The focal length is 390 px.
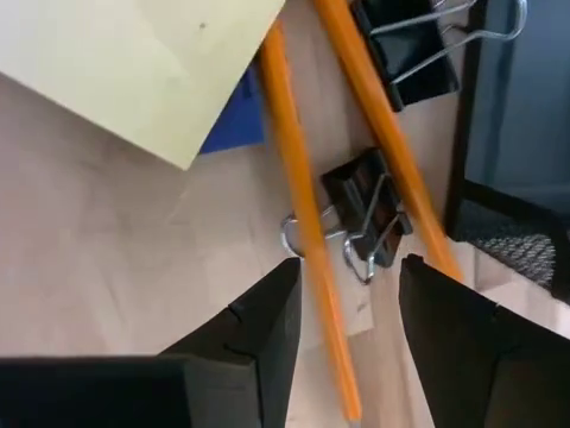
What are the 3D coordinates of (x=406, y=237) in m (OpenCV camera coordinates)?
(0.045, 0.009, 0.138)

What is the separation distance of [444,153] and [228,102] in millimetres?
78

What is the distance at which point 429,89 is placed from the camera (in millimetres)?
122

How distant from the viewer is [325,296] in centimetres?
13.5

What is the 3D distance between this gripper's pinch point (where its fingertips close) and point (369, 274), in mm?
39

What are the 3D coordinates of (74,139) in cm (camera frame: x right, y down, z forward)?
(-5.8, -2.1, 11.3)

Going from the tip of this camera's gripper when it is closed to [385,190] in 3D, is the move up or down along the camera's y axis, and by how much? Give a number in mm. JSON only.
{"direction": "up", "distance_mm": 27}

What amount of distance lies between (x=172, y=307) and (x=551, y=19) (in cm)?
16.1

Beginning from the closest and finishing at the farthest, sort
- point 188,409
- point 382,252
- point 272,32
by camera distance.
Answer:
point 188,409 → point 272,32 → point 382,252

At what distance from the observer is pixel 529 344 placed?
5.6 cm

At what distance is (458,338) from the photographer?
6.8 centimetres

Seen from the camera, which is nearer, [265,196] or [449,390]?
[449,390]

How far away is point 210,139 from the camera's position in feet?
0.357

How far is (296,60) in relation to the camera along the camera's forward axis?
0.116m

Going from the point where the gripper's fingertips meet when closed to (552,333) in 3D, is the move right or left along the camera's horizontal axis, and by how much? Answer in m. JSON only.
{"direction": "right", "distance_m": 0.024}

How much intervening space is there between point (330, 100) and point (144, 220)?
6.9 centimetres

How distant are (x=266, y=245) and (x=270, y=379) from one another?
0.069 metres

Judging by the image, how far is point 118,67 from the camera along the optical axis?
0.309 feet

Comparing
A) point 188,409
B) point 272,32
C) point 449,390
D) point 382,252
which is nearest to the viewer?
point 188,409

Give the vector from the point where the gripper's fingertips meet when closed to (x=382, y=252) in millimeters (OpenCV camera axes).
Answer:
(13, -5, 27)

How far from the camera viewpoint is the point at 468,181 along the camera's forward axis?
13.3 cm

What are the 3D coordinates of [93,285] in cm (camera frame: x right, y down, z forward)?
(-6.0, 2.3, 12.8)

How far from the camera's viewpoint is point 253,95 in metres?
0.108

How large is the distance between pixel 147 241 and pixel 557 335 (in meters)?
0.111

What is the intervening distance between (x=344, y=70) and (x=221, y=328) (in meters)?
0.087

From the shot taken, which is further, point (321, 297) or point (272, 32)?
point (321, 297)

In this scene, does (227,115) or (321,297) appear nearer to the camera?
(227,115)
